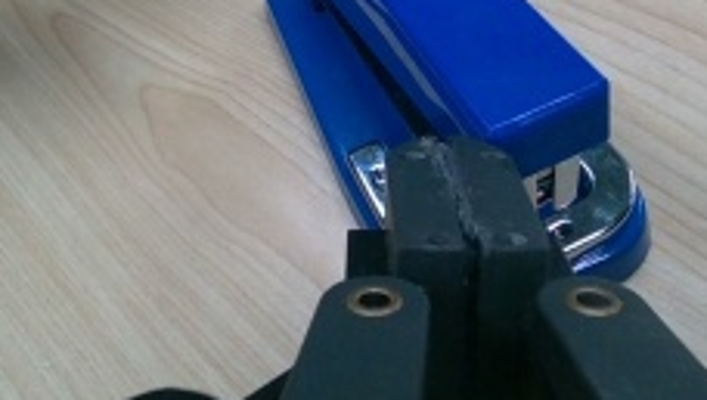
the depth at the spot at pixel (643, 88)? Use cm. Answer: That's 17.0 centimeters.
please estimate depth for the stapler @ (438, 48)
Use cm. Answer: 9.8 centimeters or so.
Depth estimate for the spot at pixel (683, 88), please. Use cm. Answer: The depth is 16.8 centimeters.
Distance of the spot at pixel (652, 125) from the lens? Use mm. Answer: Estimated at 163 millimeters.
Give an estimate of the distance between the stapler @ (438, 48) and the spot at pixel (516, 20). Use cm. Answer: It comes to 1.5 centimeters.
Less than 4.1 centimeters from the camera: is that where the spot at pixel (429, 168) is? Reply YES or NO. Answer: NO
